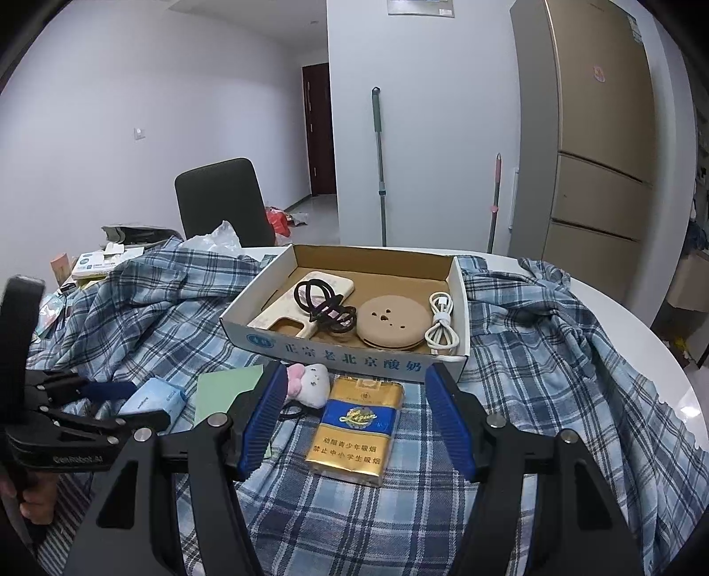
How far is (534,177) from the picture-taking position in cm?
88.1

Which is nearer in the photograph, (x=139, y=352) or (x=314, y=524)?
(x=314, y=524)

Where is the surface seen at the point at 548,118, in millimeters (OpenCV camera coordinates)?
(710, -644, 634)

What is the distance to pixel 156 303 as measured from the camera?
316 mm

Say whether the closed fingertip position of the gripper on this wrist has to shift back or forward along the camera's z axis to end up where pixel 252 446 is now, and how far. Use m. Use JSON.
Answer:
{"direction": "back", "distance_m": 0.060}

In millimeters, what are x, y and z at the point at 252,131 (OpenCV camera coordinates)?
(-1076, -1763, 2391)

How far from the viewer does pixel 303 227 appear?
2935 mm

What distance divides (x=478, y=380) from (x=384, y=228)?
1264 mm

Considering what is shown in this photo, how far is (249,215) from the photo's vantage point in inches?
42.33

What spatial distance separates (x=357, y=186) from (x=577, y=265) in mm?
1108

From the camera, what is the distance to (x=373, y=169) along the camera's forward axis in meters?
1.276

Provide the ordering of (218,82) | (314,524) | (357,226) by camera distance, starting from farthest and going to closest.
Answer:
(218,82) → (357,226) → (314,524)

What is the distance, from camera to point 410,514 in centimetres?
13.3

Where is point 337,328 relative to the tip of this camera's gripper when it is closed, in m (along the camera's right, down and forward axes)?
(-0.017, -0.003, 0.146)

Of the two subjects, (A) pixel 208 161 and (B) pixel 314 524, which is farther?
(A) pixel 208 161

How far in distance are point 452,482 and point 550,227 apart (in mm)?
972

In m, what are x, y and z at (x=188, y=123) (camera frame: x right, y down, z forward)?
(-1.296, -1.362, 1.536)

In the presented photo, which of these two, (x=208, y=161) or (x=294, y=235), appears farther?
(x=294, y=235)

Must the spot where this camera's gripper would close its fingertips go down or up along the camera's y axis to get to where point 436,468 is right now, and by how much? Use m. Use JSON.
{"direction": "down", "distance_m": 0.088}

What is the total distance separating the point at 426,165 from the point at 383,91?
0.438m

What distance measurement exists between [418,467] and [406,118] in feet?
4.487

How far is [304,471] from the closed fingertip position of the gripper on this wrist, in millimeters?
103

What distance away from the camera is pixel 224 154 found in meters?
2.060

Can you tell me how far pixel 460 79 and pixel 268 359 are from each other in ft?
4.607

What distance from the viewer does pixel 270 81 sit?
7.943ft

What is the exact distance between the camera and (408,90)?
1.012 metres

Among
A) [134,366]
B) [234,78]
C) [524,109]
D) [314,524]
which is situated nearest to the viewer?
[314,524]
